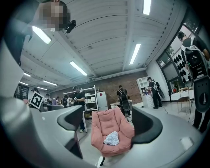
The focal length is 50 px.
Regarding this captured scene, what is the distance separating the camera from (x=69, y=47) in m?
1.20

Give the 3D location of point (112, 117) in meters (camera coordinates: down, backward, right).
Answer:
(0.758, -0.924, 0.142)

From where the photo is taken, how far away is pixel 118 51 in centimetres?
192.3

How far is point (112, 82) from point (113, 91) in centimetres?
60.5

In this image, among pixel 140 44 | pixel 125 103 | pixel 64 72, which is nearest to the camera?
pixel 140 44

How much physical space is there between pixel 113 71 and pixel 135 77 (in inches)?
66.99

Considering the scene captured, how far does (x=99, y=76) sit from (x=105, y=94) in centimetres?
136.2

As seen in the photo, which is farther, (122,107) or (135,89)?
(135,89)

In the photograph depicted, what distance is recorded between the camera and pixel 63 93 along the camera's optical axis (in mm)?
3173

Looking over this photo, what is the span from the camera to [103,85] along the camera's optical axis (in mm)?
3526

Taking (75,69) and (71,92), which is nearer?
(75,69)

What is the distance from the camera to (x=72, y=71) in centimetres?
265.2

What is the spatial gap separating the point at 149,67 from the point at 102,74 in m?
3.48

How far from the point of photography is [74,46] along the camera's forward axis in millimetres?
1327

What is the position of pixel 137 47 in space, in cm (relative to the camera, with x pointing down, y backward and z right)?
(-124.1, -138.8, 112.5)

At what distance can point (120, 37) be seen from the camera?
133.1 cm

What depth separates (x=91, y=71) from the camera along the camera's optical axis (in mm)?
2817
